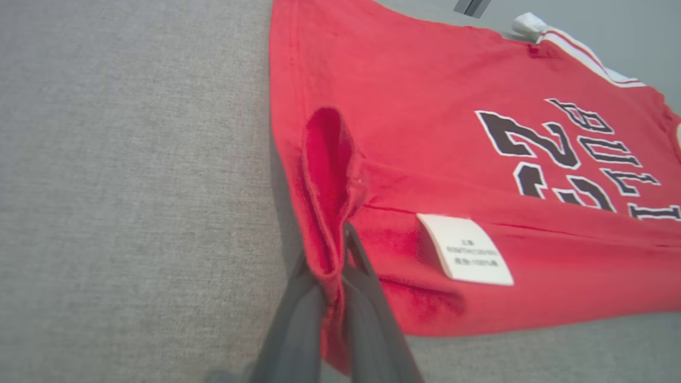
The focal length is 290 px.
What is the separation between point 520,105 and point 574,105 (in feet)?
0.237

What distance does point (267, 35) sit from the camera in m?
0.208

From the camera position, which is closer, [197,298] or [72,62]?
[197,298]

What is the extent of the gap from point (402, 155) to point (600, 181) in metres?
0.155

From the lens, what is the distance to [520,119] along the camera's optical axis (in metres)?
0.215

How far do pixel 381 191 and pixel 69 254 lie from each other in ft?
0.429

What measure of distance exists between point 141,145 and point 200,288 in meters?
0.076

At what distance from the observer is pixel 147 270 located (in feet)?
0.364

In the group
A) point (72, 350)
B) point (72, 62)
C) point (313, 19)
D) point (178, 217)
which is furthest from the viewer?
point (313, 19)

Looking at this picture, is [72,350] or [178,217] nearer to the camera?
[72,350]

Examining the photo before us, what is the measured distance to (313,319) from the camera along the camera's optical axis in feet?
0.223

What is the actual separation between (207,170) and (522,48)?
30.9 cm

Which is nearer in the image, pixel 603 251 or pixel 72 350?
pixel 72 350

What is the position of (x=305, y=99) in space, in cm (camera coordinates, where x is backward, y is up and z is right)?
(-16.5, 5.1, -1.9)

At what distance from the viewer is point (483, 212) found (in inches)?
5.89

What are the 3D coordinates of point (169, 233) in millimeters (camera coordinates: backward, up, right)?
(-120, -17, -72)

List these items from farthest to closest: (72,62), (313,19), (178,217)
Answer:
1. (313,19)
2. (72,62)
3. (178,217)

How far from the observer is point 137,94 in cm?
15.2

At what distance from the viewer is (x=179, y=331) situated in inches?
4.08

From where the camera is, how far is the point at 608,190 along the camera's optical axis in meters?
0.197

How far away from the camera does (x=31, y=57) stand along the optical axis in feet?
0.491

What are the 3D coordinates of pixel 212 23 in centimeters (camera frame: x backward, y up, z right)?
(-20.1, 11.5, -8.7)
